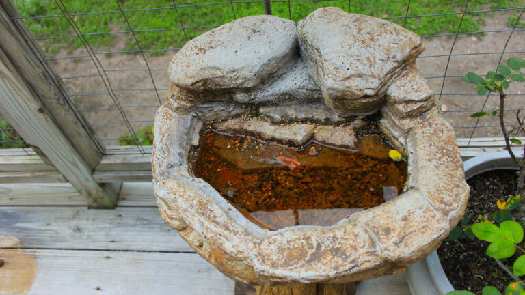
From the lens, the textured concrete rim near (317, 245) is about 72.9 centimetres away.
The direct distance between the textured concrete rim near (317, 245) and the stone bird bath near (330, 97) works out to 26.1 centimetres.
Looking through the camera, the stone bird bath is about 88.0 centimetres away.
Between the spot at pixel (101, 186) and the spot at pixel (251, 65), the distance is 55.8 centimetres.
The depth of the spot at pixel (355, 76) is 84.8 centimetres.
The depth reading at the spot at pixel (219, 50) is 90.2 centimetres.
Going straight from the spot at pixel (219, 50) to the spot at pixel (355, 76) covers 22.8 centimetres.
